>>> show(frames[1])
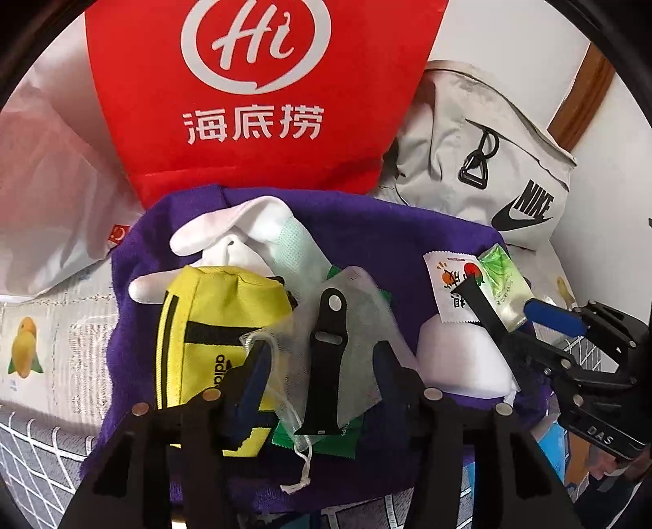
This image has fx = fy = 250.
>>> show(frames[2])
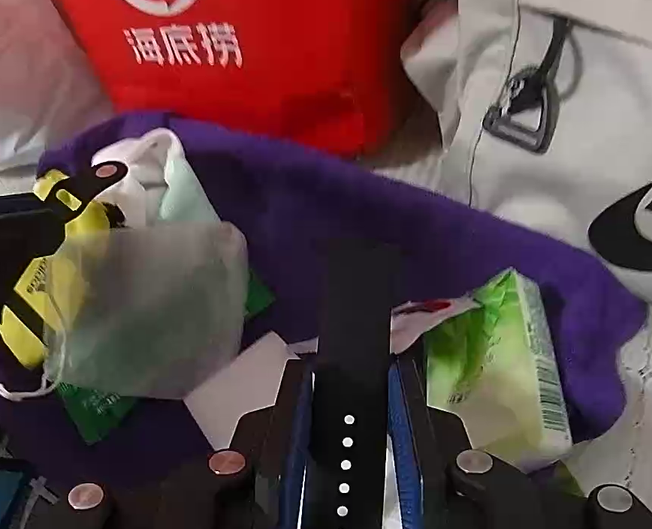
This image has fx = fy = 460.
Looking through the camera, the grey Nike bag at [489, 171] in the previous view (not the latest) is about 188 millimetres away.
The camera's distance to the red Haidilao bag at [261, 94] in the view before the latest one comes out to 121 millimetres.
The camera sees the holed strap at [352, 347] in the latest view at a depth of 128 millimetres.
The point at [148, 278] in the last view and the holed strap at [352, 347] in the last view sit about 139 millimetres from each other.
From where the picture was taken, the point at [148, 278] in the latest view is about 225 millimetres away.
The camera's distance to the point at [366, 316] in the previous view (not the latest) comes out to 166 millimetres.
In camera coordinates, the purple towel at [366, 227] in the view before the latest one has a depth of 209 millimetres.
